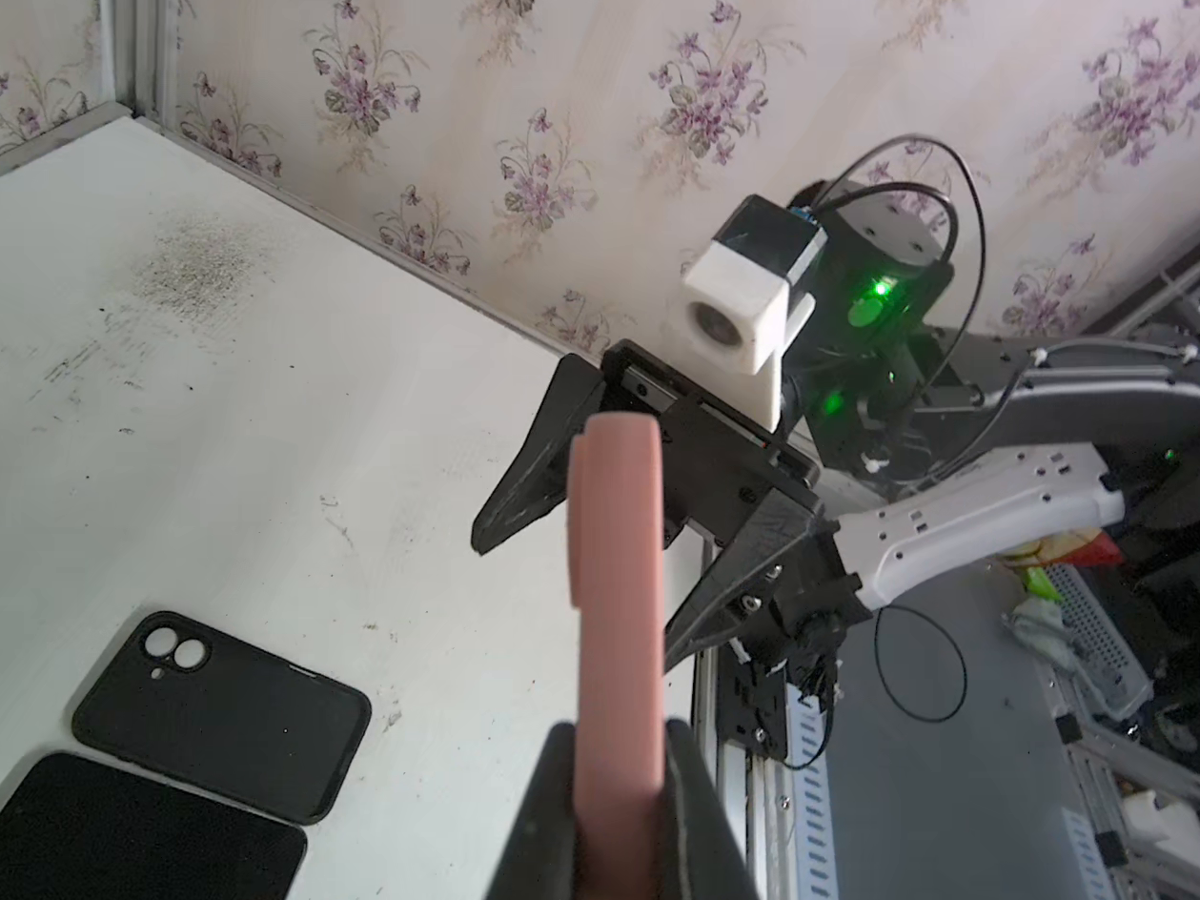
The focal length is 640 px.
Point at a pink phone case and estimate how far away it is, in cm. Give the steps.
Position in the image: (618, 519)
Endpoints: (578, 691), (661, 690)
Span in pixels = √((661 − 578)² + (691 − 690)²) = 83 px
True span ≈ 1.0 cm
Distance from the camera = focal length × true span ÷ span in pixels = 640 × 1.0 ÷ 83 = 7.7 cm
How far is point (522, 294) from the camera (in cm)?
81.5
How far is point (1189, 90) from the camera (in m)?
0.581
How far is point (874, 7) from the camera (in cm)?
58.1
